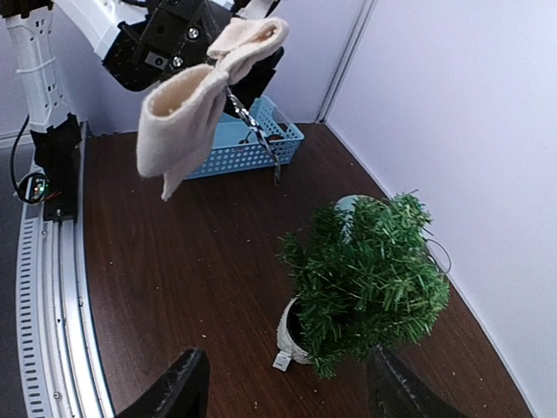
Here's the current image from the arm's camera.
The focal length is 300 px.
For point 533,271 and point 422,107, which is farther from the camera? Reply in plain English. My answer is point 422,107.
Figure out whether point 385,125 or point 302,386 is nearer the camera. Reply in plain English. Point 302,386 is closest.
Distance, point 482,56 to point 78,232? Reply in plain English. It comes to 87 cm.
how far away is point 302,386 from point 406,269
Reply in plain English. About 27 cm, straight-line.
Point 482,56 further away than point 406,269? Reply YES or NO. YES
Distance between point 422,107 and point 385,125 please
Reply in plain English. The distance is about 13 cm.
